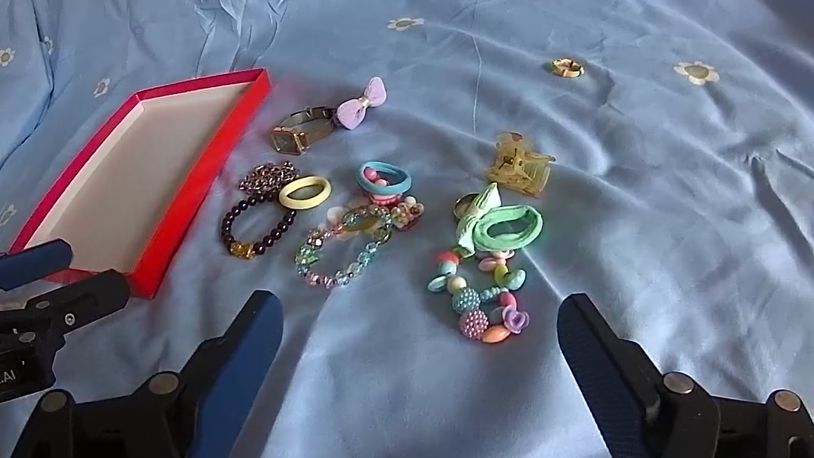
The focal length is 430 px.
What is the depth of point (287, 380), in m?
0.173
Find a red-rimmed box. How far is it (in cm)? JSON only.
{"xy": [126, 203], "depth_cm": 33.7}
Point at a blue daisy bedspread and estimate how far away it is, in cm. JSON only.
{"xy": [752, 196], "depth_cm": 21.2}
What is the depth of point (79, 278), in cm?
24.1
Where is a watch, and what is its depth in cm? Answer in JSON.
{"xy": [287, 137], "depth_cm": 35.0}
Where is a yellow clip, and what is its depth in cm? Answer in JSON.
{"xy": [517, 168], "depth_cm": 24.6}
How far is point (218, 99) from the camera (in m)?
0.455
